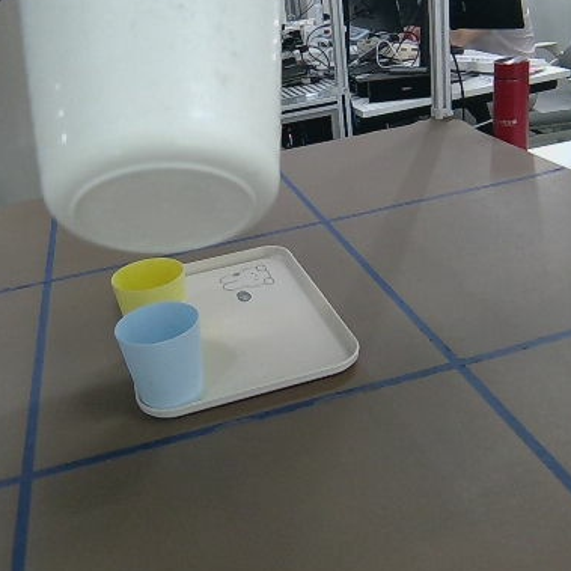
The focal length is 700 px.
1. So how far is the white cup at [149, 2] from the light-blue IKEA cup at [160, 341]? I need it in cm. Number only.
47.3
2. Is the light-blue IKEA cup at [160, 341]'s width bigger than 4 centimetres? Return a boolean.
true
3. Looking at this picture, how long is the light-blue IKEA cup at [160, 341]? I need it in cm. Number only.
9.9
